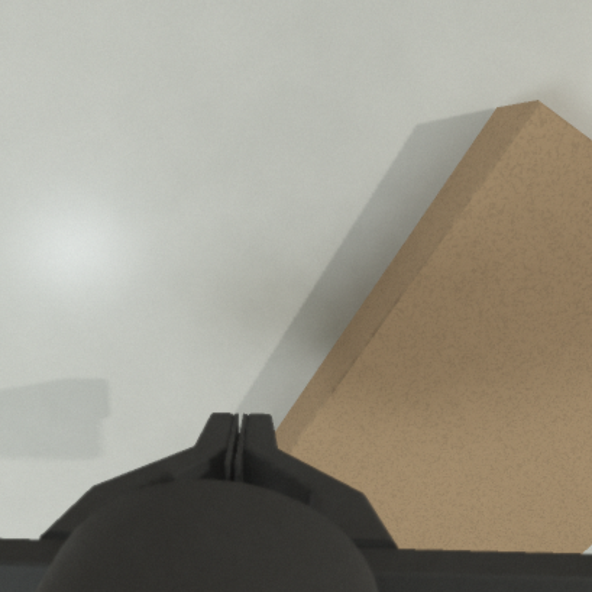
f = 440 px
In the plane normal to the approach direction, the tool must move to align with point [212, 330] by 16 mm left and 15 mm up.
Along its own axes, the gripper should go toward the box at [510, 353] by 93 mm right and 14 mm up.
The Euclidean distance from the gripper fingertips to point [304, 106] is 111 mm.
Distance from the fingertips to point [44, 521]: 148 mm.
